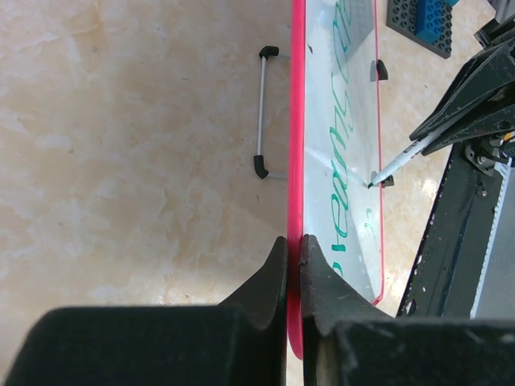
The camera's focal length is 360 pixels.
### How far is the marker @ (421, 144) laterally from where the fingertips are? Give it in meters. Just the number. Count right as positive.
+0.105

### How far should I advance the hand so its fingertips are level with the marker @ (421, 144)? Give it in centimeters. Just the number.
14.9

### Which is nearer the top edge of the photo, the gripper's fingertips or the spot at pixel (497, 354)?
the gripper's fingertips

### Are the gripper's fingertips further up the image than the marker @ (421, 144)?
no

